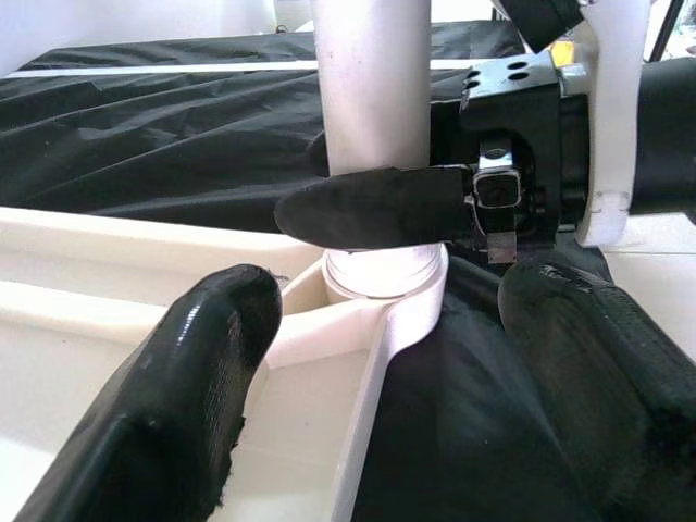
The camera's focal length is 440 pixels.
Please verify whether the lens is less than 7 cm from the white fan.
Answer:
I can't spot any white fan.
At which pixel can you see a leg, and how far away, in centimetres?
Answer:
<376, 88>, 13.5 cm
